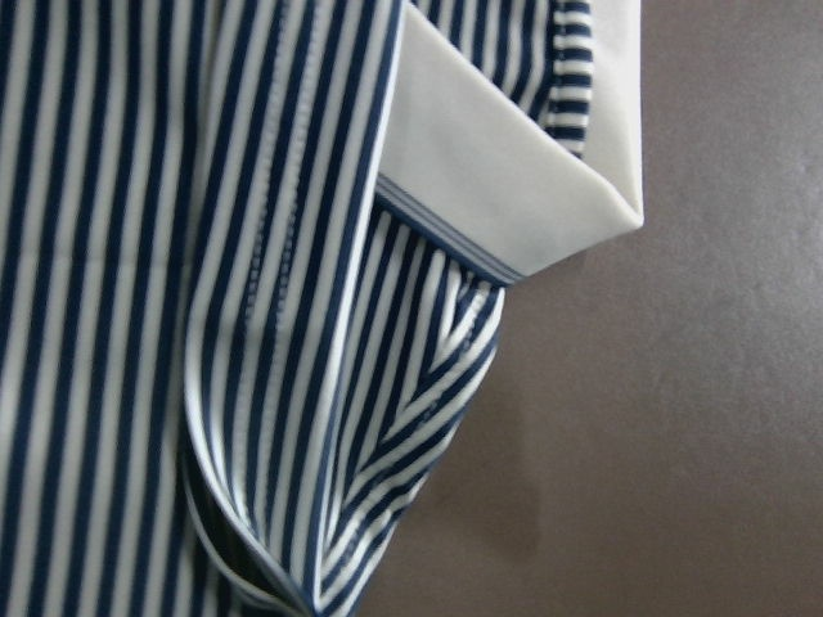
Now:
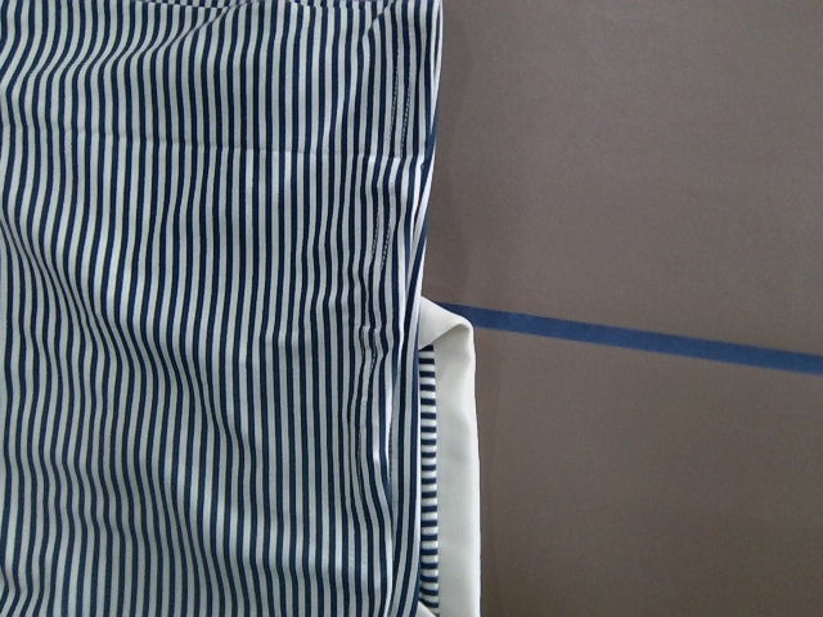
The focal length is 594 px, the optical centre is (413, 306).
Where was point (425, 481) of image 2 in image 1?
out of view
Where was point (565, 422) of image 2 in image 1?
out of view
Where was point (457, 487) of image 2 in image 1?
out of view
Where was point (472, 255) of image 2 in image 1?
out of view
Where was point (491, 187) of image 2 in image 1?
out of view
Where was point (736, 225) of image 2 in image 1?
out of view
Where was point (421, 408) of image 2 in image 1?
out of view
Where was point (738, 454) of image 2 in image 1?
out of view
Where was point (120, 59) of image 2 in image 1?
out of view
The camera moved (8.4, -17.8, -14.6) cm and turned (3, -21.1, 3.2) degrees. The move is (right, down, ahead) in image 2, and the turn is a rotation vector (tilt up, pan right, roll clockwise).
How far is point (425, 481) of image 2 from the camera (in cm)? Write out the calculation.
Same point in image 1: out of view, so can't triangulate
Depth ~ 28.2 cm
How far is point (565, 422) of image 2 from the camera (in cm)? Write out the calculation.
Same point in image 1: out of view, so can't triangulate
Depth ~ 29.3 cm
